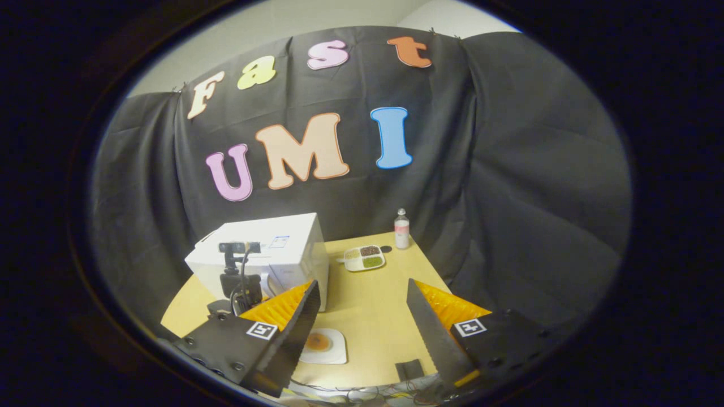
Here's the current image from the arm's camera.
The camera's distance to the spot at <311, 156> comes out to 70.3 centimeters.
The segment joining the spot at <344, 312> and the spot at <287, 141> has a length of 74.4 centimeters.
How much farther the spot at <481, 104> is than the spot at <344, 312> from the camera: 13.2 centimeters.
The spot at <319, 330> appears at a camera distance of 38.8 centimeters.
